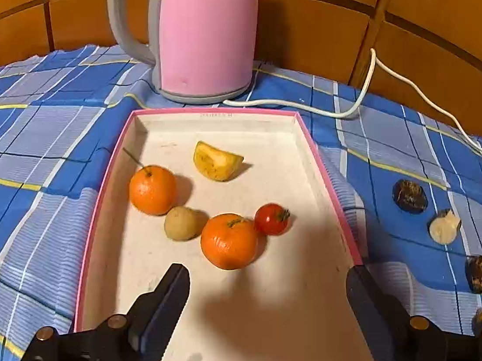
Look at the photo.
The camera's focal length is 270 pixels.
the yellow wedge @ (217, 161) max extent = 1.8 inches.
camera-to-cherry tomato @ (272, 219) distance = 7.9 inches.
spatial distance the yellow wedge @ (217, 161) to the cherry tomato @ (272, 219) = 2.8 inches.
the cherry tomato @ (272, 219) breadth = 1.1 inches.
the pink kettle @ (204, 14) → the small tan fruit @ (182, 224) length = 9.1 inches.
